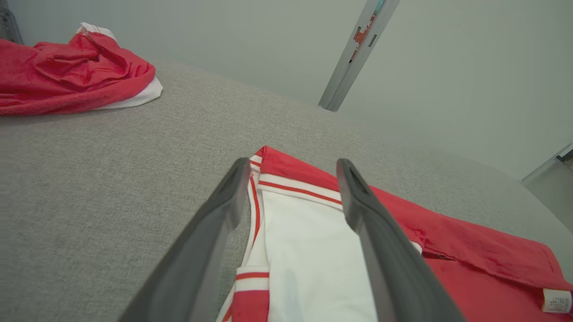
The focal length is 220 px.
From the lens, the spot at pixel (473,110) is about 29.2 inches away.
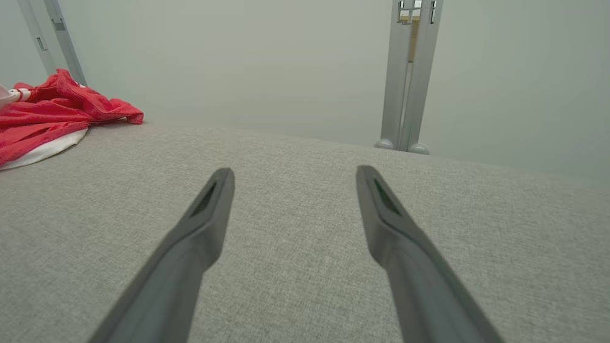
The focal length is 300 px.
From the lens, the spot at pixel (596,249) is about 8.2 inches away.
